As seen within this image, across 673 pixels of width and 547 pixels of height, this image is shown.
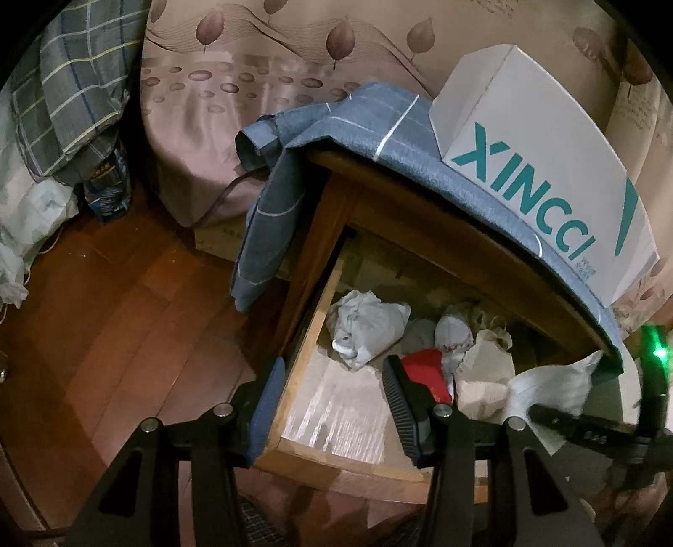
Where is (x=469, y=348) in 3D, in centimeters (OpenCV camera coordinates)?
(17.2, 7.4, 28.7)

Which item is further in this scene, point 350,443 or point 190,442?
point 350,443

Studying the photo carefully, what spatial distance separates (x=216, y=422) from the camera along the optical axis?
0.220 feet

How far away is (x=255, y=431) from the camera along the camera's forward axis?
0.230 ft

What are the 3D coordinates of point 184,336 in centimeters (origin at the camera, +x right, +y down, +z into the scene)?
(-31.7, 10.1, 48.4)

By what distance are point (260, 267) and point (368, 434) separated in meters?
0.223

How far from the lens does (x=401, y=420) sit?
83 mm

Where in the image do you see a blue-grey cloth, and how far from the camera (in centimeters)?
[379,122], 16.6 centimeters

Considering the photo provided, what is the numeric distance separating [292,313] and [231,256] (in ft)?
1.072

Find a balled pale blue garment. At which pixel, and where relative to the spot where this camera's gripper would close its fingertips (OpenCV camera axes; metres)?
(368, 328), offset (0.041, 0.009, 0.154)

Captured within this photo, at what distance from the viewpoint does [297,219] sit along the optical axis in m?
0.239

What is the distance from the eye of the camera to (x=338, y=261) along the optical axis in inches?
11.27

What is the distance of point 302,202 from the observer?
0.726 feet

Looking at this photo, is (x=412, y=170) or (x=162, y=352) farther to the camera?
(x=162, y=352)

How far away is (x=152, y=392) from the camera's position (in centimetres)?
39.7

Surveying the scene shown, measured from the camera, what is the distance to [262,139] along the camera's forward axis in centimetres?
37.7

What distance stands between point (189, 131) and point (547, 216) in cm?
60.5

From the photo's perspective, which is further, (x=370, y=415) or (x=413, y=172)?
(x=370, y=415)

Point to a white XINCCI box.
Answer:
(543,164)

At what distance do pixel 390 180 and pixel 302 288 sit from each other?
0.619 ft
